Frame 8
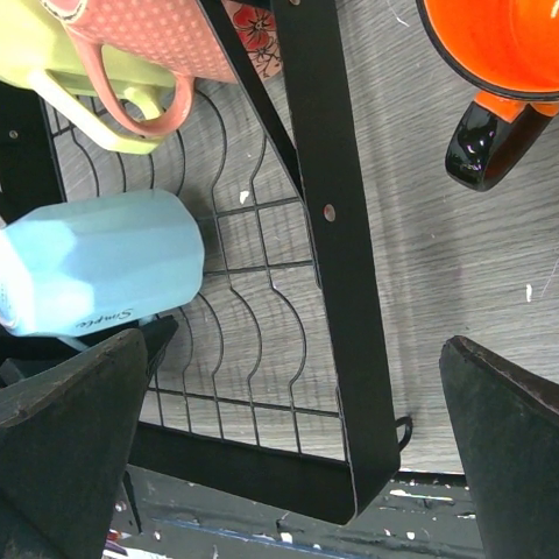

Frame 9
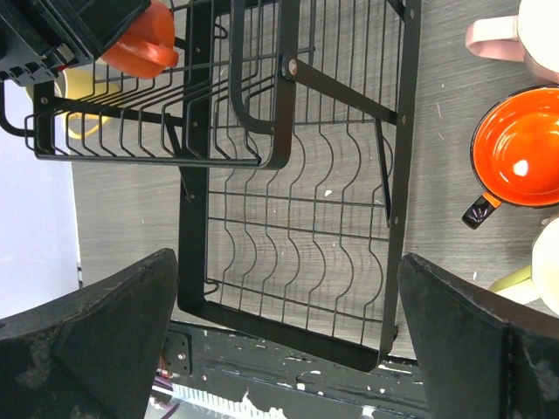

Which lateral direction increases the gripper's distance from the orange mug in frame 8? left
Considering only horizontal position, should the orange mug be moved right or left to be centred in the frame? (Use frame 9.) left
